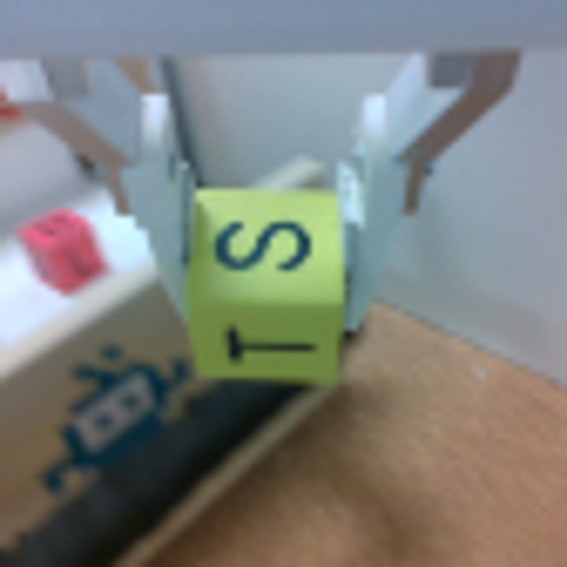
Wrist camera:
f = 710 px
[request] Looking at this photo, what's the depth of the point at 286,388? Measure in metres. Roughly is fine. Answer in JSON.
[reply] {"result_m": 0.31}
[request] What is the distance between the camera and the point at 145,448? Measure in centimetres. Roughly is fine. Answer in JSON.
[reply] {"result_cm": 28}
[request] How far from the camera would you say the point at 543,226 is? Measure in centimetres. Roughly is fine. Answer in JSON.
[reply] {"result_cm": 43}
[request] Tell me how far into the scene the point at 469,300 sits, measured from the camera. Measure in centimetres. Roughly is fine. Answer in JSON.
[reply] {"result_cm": 51}
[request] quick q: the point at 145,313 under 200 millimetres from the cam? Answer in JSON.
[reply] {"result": false}
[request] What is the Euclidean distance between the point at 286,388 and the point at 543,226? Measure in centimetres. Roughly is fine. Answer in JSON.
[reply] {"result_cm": 21}
